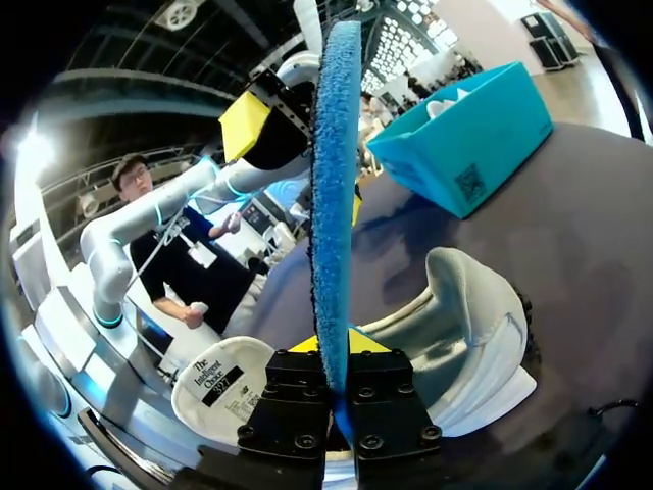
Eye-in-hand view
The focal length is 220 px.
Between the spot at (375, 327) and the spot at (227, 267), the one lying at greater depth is the spot at (227, 267).
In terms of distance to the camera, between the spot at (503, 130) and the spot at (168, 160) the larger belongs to the spot at (168, 160).
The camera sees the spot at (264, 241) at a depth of 371 cm.
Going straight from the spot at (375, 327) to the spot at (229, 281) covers 92 cm.
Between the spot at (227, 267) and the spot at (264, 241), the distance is 293 cm.
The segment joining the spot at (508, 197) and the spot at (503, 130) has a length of 10 cm.
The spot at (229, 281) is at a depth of 88 cm.
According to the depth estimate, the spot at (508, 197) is 22 cm from the camera.
